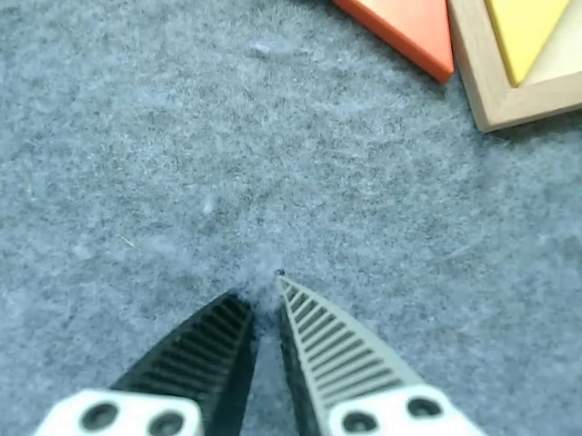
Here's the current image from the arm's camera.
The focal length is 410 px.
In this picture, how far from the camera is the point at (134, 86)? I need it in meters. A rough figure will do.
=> 0.14 m
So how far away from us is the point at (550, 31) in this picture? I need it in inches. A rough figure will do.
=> 5 in
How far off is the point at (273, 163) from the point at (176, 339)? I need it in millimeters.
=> 64 mm
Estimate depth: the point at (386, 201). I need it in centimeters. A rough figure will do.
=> 13 cm
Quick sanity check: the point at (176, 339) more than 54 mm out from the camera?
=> Yes
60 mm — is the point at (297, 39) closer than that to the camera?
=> No
